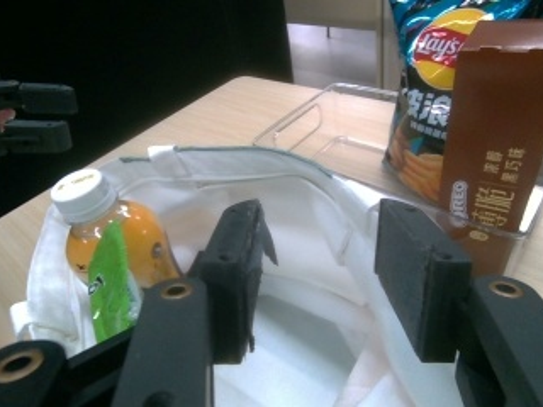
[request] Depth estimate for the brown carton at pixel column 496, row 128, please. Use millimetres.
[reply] 203 millimetres
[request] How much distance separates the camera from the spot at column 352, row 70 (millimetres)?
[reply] 2096 millimetres
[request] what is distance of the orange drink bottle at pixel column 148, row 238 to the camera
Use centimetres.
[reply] 23.3 centimetres
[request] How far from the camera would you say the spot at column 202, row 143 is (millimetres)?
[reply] 556 millimetres
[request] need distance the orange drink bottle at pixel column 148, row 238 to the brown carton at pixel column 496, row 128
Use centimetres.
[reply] 21.5 centimetres
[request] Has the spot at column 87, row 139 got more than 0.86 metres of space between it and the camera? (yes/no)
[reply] yes
